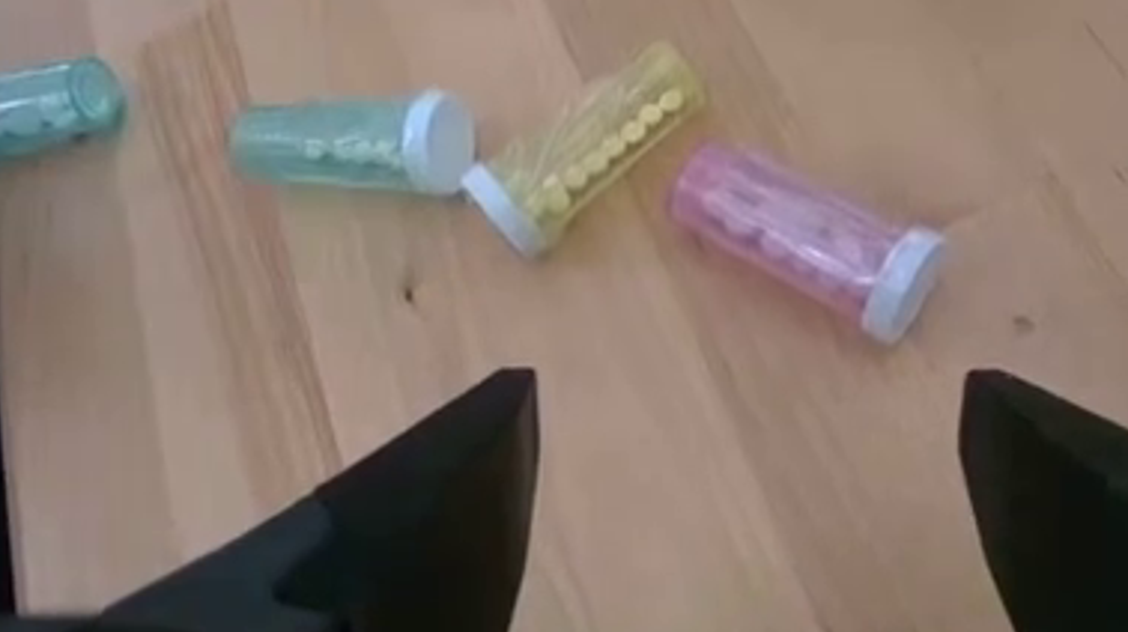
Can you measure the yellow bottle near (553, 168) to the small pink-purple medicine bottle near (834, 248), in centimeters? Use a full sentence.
The distance from the yellow bottle near (553, 168) to the small pink-purple medicine bottle near (834, 248) is 7.5 centimeters.

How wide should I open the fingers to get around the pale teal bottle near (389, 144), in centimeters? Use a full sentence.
The real-world width of the pale teal bottle near (389, 144) is close to 2.3 centimeters.

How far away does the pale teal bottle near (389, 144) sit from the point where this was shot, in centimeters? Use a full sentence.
The pale teal bottle near (389, 144) is at a depth of 24.8 centimeters.

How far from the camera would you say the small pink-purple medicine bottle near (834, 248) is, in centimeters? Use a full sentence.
The small pink-purple medicine bottle near (834, 248) lies at roughly 21.8 centimeters from the camera.

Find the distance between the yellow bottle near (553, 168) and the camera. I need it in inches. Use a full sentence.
The estimated depth of the yellow bottle near (553, 168) from the camera is 9.7 inches.

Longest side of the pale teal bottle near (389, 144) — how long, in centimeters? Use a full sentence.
Lengthwise, the pale teal bottle near (389, 144) comes in at around 6.8 centimeters.

